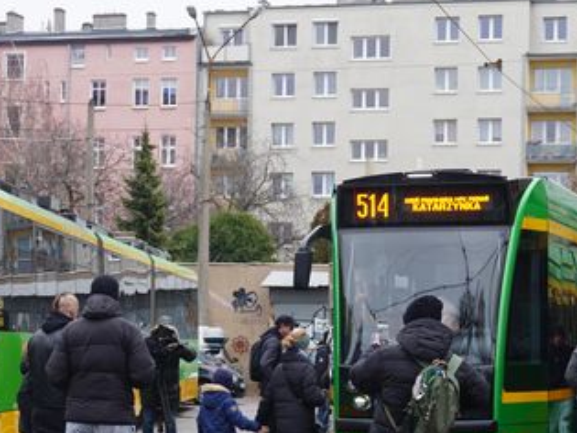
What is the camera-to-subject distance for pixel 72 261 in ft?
77.9

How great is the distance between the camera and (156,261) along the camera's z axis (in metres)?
34.5

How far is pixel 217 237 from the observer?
59.0m

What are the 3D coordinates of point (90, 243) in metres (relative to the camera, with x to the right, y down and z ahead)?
(-2.89, 0.39, 25.67)

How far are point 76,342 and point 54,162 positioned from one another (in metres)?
60.4

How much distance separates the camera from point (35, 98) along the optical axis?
7754 centimetres

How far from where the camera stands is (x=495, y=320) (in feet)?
56.3

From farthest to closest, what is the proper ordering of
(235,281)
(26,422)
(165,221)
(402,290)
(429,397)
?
(165,221), (235,281), (402,290), (26,422), (429,397)

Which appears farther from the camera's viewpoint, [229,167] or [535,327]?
[229,167]

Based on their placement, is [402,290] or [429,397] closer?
[429,397]

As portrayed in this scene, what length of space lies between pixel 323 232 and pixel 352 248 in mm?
904

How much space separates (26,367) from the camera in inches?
562

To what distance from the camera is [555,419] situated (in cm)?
1860

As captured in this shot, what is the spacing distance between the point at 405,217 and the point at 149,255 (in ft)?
52.9

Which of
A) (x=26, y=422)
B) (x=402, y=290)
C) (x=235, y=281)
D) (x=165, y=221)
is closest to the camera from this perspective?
(x=26, y=422)

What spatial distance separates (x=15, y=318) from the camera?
797 inches

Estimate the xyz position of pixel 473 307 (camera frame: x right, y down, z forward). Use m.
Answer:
(1.80, 0.88, 17.18)

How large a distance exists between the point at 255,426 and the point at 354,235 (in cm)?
319

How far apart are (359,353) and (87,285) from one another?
8.14m

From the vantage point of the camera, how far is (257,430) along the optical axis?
585 inches

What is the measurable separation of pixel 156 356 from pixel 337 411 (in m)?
4.40

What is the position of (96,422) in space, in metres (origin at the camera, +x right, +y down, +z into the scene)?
(-1.21, 1.29, 10.98)

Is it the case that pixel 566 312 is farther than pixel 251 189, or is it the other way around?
pixel 251 189
